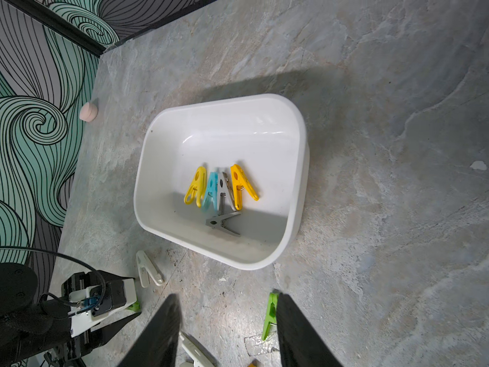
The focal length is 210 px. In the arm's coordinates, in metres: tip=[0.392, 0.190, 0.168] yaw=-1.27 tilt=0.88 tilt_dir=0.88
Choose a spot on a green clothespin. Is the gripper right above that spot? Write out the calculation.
Green clothespin: at (269, 318)
Going straight down, the gripper lands at: (309, 269)
Gap right in the image ≈ -0.045 m
Gap up in the image ≈ -0.051 m
Image right, in the arm's axes = (cos(yaw), sin(yaw)) = (cos(-1.27), sin(-1.27)) = (0.296, -0.955)
Image up, in the arm's axes = (-sin(yaw), cos(yaw)) = (0.955, 0.296)
Move = gap right × image right + gap up × image up = -0.045 × (0.296, -0.955) + (-0.051) × (0.955, 0.296) = (-0.062, 0.028) m
New position = tip + move = (0.392, 0.190) + (-0.062, 0.028) = (0.330, 0.218) m
Length of the move = √((-0.062)² + 0.028²) = 0.068 m
Lined up (within 0.02 m)? 0.068 ≥ 0.02, so no
